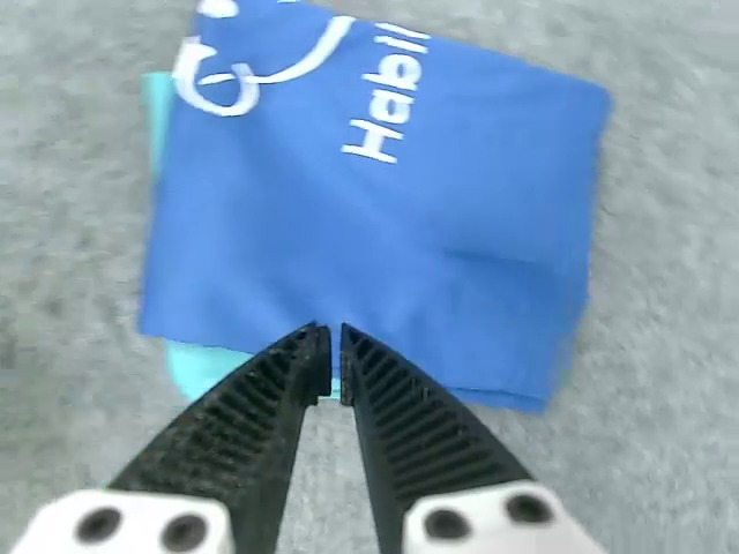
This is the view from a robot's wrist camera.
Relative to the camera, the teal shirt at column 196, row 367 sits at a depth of 21 cm.
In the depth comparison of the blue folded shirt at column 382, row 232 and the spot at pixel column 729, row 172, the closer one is the blue folded shirt at column 382, row 232.
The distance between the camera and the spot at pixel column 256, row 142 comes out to 22 cm.
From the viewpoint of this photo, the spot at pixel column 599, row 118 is 26 cm away.
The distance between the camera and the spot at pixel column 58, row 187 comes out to 23 cm.
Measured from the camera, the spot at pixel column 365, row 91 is 23 cm away.
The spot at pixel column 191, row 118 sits 22 cm from the camera.
